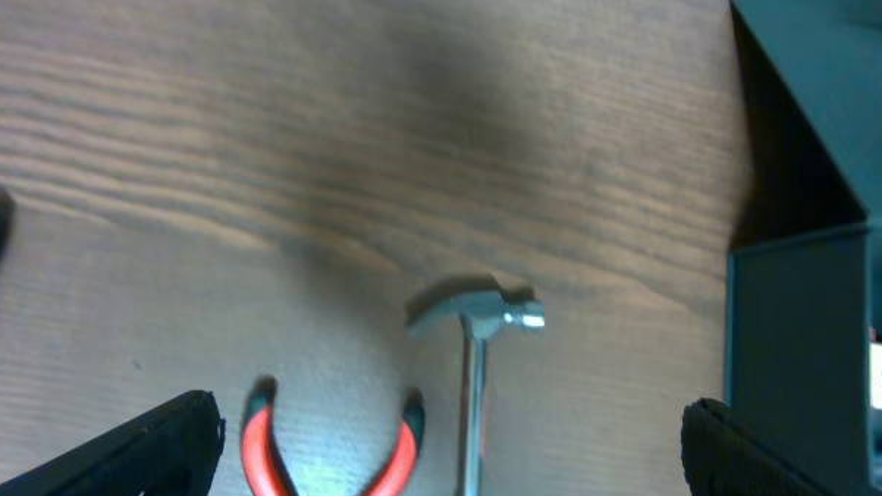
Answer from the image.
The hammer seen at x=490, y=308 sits 23.5 cm from the camera.
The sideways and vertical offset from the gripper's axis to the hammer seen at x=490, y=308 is 1.9 cm right and 5.6 cm down.
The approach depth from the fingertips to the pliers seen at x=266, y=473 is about 7.3 cm.
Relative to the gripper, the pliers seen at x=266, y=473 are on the left.
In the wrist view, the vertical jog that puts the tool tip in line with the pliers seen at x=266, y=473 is 10.6 cm down.
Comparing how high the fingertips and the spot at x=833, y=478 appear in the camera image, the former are higher.
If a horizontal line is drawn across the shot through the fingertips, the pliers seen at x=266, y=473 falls below it.
